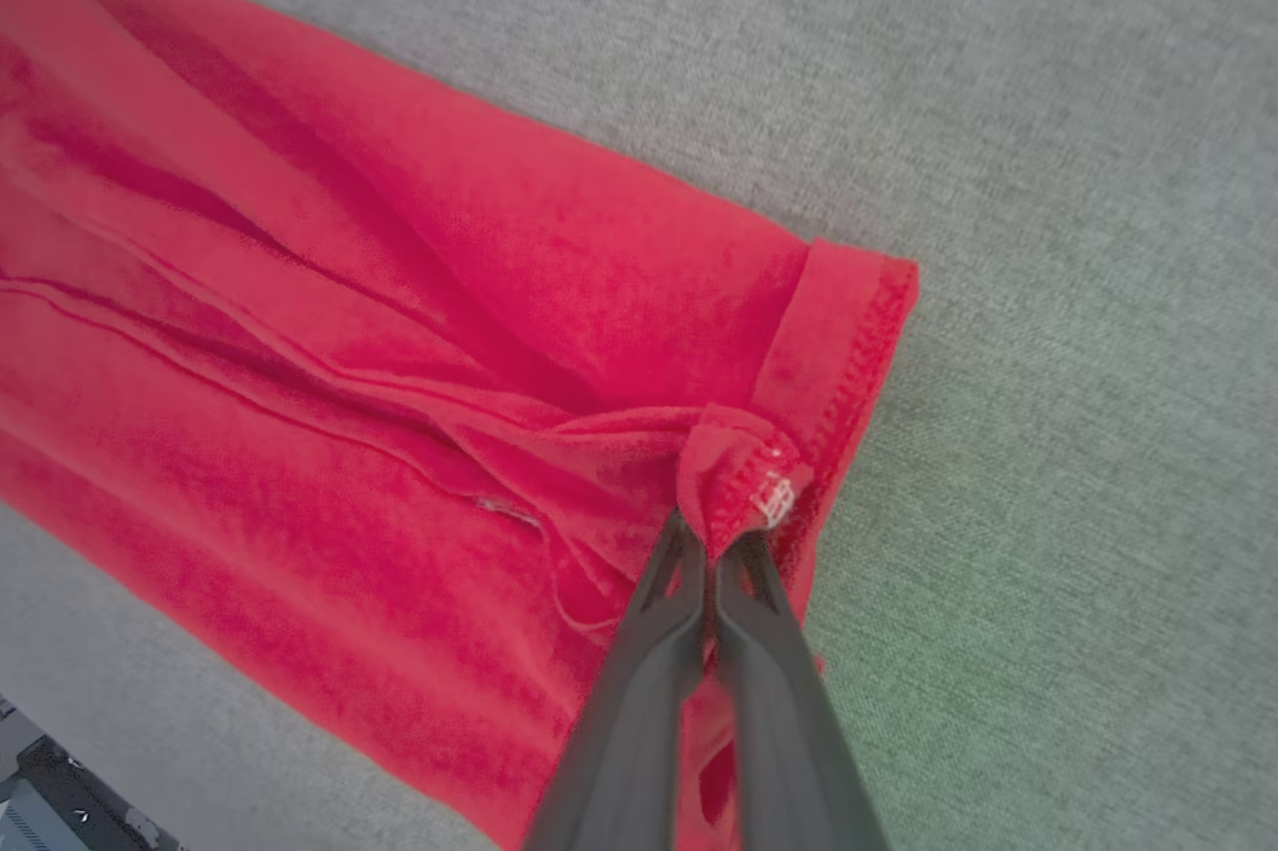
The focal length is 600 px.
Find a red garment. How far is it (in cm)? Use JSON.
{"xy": [360, 345], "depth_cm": 11.5}
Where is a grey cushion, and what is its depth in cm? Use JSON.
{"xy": [1145, 619], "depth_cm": 11.0}
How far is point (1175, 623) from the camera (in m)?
0.11
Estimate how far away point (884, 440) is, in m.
0.11
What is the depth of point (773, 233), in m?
0.10
